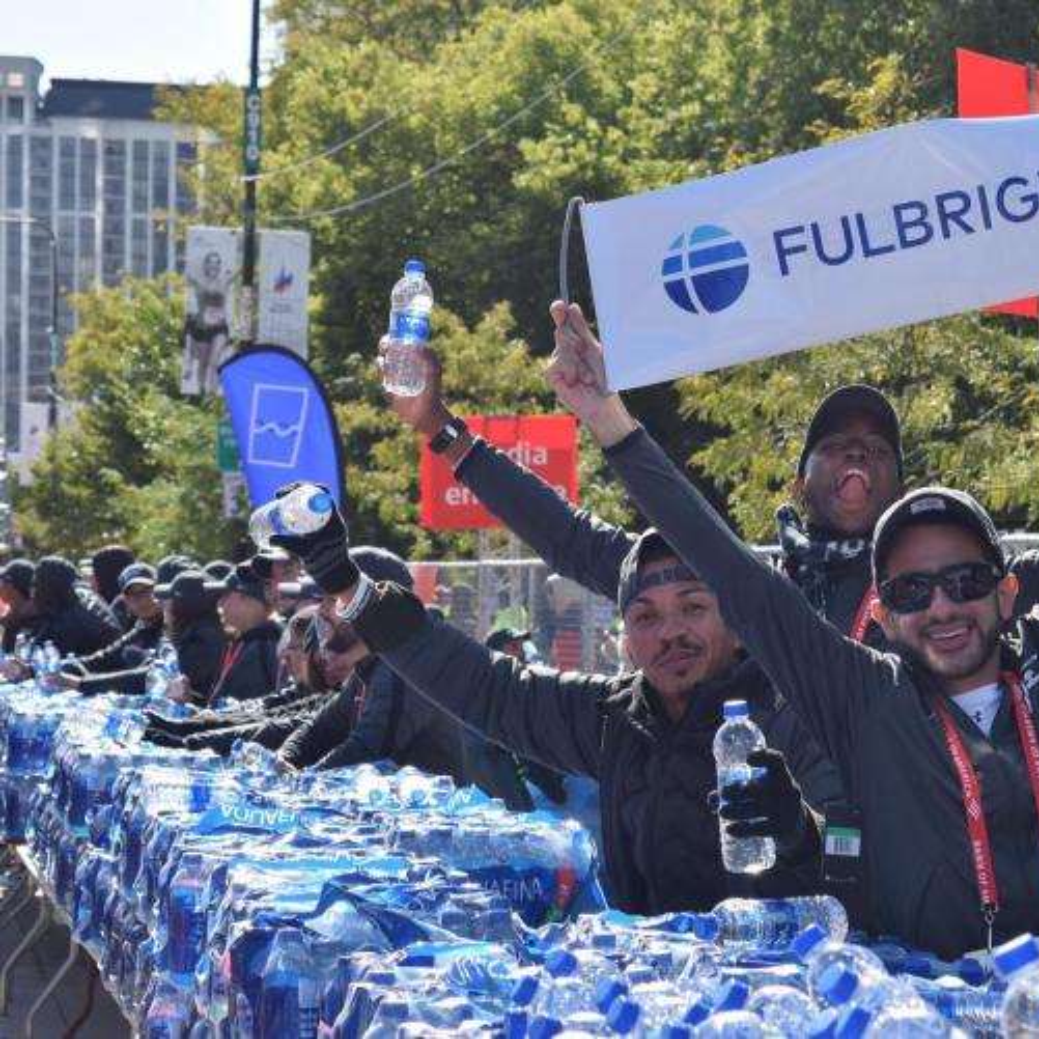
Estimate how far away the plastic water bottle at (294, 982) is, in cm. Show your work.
Edge pixels: (297, 928), (285, 1038)
Real span ≈ 20.4 cm
Apparent span = sqrt((297 - 285)^2 + (1038 - 928)^2) = 111 px
Focal length ≈ 2330 px
Depth = focal length * real span / apparent span = 2330 * 20.4 / 111 = 428.2 cm
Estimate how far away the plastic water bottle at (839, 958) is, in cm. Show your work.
Edge pixels: (811, 923), (852, 995)
Real span ≈ 11.8 cm
Apparent span = sqrt((852 - 811)^2 + (995 - 923)^2) = 83 px
Depth = focal length * real span / apparent span = 2330 * 11.8 / 83 = 331.3 cm
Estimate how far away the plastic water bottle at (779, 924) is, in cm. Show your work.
Edge pixels: (715, 924), (847, 919)
Real span ≈ 23.1 cm
Apparent span = sqrt((847 - 715)^2 + (924 - 919)^2) = 132 px
Depth = focal length * real span / apparent span = 2330 * 23.1 / 132 = 407.8 cm
